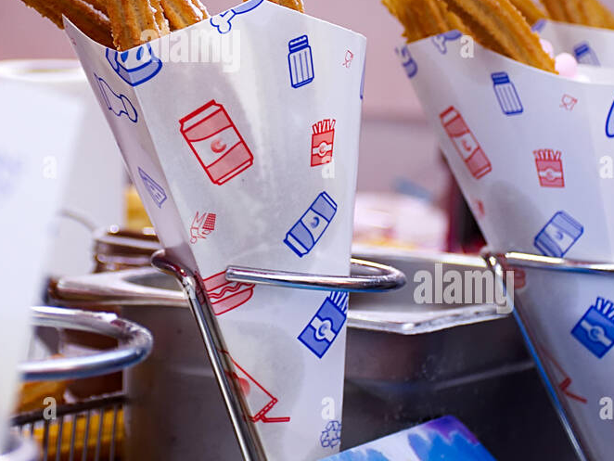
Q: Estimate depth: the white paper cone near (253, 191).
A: 626mm.
